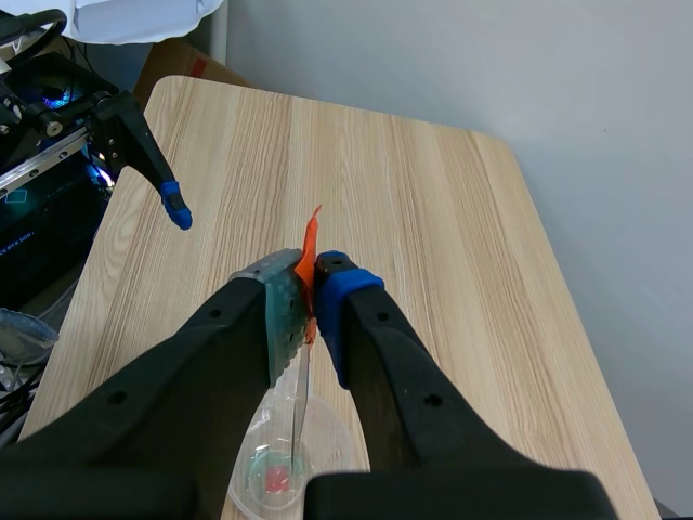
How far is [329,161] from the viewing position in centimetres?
62.3

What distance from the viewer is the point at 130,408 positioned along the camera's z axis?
0.061m

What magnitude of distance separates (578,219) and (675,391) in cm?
45.2

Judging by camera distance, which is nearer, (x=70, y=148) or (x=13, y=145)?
(x=13, y=145)

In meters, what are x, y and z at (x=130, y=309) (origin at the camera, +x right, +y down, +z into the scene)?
(-0.222, 0.052, 0.421)

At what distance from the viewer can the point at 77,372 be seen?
374 mm

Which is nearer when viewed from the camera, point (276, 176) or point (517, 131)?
point (276, 176)

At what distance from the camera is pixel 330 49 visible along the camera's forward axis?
33.51 inches

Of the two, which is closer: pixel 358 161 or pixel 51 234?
pixel 358 161

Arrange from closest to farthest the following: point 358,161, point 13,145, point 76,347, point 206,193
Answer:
point 13,145 → point 76,347 → point 206,193 → point 358,161

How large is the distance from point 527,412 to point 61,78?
115.7 cm

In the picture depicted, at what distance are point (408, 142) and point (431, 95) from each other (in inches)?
6.38

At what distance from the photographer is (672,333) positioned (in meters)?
0.807

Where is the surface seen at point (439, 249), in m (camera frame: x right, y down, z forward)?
(0.117, -0.011, 0.578)

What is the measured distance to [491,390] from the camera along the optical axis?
47.2cm

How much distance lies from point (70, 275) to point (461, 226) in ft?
3.850

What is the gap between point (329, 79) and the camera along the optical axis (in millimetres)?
895

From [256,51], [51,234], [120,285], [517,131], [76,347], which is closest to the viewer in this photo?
[76,347]

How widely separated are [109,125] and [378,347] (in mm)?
257

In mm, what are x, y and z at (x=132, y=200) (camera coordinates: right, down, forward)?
(-259, -67, 495)

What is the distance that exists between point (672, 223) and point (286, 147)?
25.36 inches

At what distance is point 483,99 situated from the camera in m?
0.753

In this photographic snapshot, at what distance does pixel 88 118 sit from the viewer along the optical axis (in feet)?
0.854
